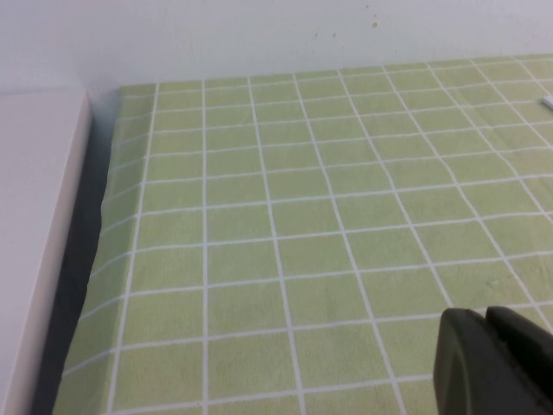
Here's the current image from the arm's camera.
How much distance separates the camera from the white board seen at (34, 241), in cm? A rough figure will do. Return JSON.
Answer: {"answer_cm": 40}
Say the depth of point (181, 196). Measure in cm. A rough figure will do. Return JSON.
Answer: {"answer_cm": 42}
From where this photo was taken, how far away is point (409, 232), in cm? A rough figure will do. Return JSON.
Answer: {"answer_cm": 37}
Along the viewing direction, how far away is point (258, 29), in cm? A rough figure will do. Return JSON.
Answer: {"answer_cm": 56}
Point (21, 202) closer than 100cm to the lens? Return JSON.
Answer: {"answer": true}
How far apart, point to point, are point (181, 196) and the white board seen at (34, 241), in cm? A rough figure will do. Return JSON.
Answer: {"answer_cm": 11}
